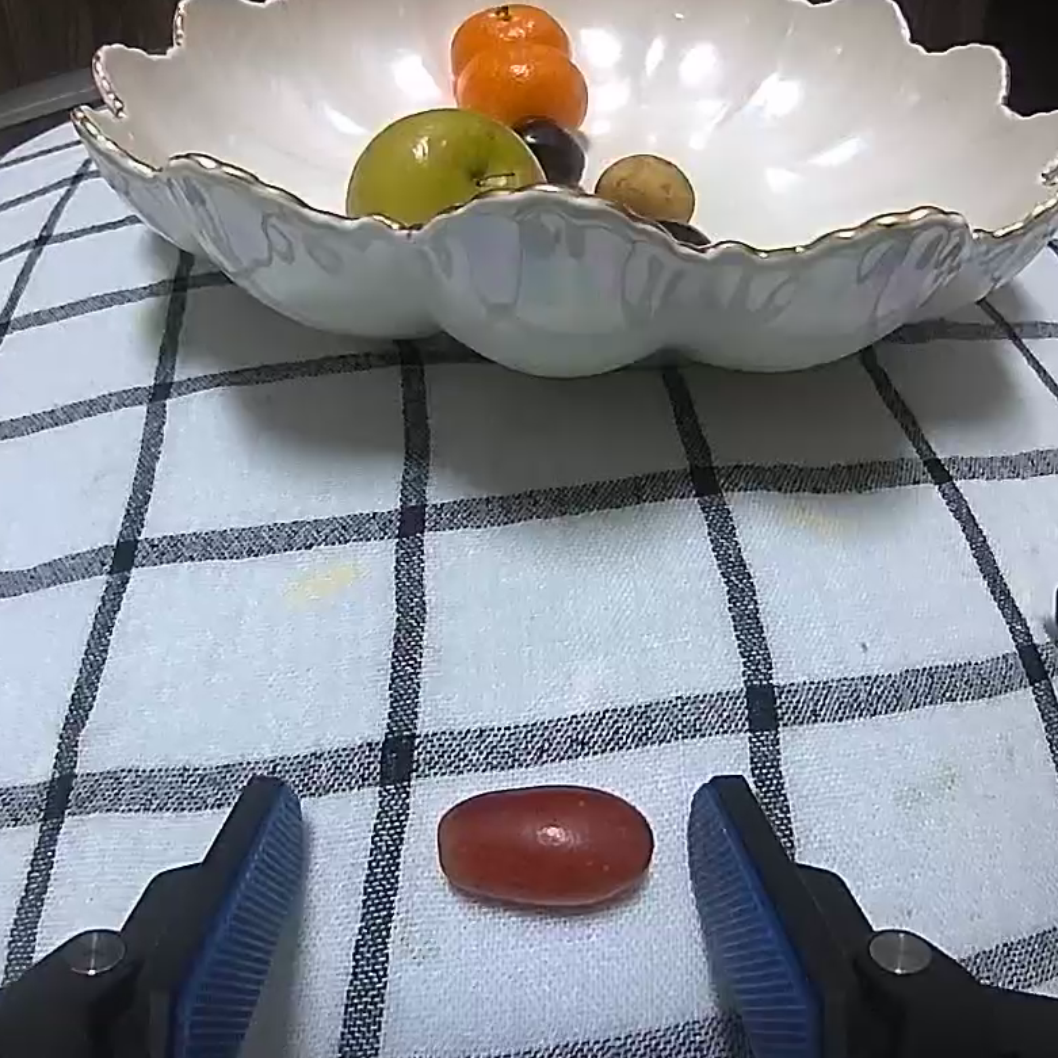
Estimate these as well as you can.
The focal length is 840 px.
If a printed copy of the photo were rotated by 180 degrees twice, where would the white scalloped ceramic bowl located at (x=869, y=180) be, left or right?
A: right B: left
A
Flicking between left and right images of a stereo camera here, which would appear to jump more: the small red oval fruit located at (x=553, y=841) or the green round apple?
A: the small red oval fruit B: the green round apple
A
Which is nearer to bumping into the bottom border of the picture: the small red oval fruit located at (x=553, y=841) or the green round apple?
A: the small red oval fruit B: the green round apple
A
